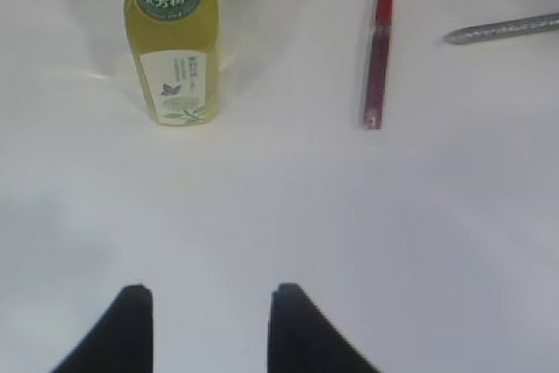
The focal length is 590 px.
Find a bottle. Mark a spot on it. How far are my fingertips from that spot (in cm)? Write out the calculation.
Where the fingertips would meet: at (211, 326), depth ≈ 12.0 cm
Bottle: at (170, 5), depth ≈ 34.7 cm
Forward = object depth - fingertip depth = 34.7 - 12.0 = 22.7 cm
Right of the fingertips ≈ -1.9 cm
Down from the fingertips ≈ -12.8 cm
Total distance = √(forward² + right² + down²) = √(22.7² + (-1.9)² + (-12.8)²) = 26.1 cm
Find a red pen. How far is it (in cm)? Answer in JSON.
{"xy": [383, 25], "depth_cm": 51.2}
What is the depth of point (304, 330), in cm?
9.7
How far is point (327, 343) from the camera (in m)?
0.093
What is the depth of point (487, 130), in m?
0.487
